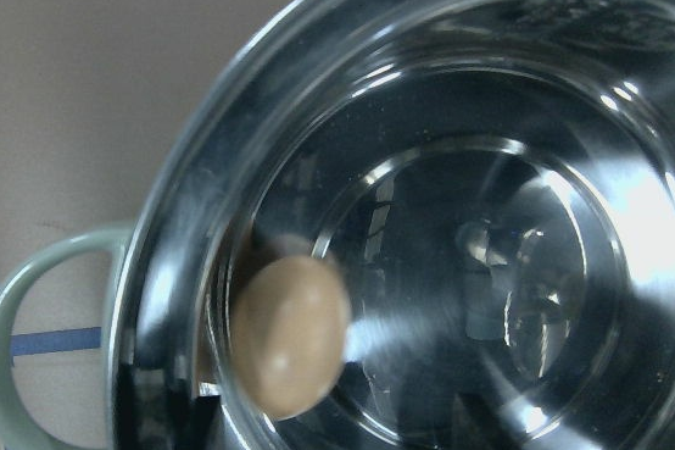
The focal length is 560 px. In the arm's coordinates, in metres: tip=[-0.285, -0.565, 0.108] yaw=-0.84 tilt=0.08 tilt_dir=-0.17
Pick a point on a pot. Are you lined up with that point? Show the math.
Pot: pixel (451, 118)
Spot straight below the gripper: (320, 381)
Offset right in the image: about 0.058 m
Offset up in the image: about 0.093 m
Image right, in the arm's axes = (cos(yaw), sin(yaw)) = (cos(-0.84), sin(-0.84)) = (0.667, -0.745)
Image up, in the arm's axes = (-sin(yaw), cos(yaw)) = (0.745, 0.667)
Move = offset right * image right + offset up * image up = 0.058 * (0.667, -0.745) + 0.093 * (0.745, 0.667) = (0.108, 0.019) m
Goal = tip + move = (-0.285, -0.565) + (0.108, 0.019) = (-0.177, -0.546) m
Length of the move = sqrt(0.108^2 + 0.019^2) = 0.110 m
Lined up (within 0.02 m)? 0.110 >= 0.02, so no
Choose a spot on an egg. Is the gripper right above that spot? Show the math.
Egg: pixel (291, 311)
Spot straight below the gripper: (320, 381)
Offset right in the image: about -0.009 m
Offset up in the image: about 0.026 m
Image right, in the arm's axes = (cos(yaw), sin(yaw)) = (cos(-0.84), sin(-0.84)) = (0.667, -0.745)
Image up, in the arm's axes = (-sin(yaw), cos(yaw)) = (0.745, 0.667)
Move = offset right * image right + offset up * image up = -0.009 * (0.667, -0.745) + 0.026 * (0.745, 0.667) = (0.013, 0.024) m
Goal = tip + move = (-0.285, -0.565) + (0.013, 0.024) = (-0.272, -0.541) m
Length of the move = sqrt(0.013^2 + 0.024^2) = 0.027 m
Lined up (within 0.02 m)? 0.027 >= 0.02, so no
